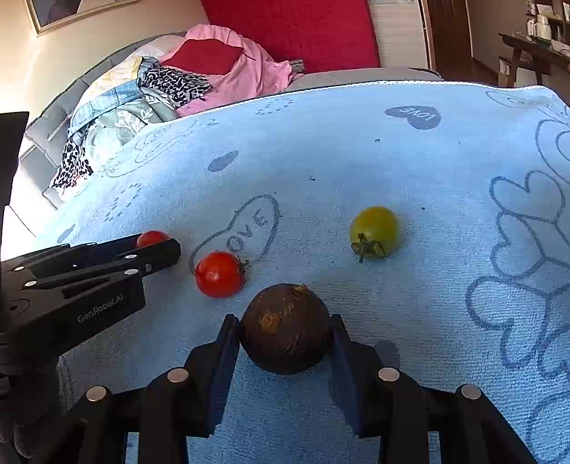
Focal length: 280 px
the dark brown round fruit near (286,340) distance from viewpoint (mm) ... 100
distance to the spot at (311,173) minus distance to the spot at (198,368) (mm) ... 147
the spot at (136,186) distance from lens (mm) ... 310
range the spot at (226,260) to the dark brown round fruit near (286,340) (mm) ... 65
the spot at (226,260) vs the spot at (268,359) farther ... spot at (226,260)
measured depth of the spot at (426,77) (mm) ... 1444
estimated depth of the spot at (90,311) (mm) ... 92
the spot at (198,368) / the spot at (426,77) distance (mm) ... 1966
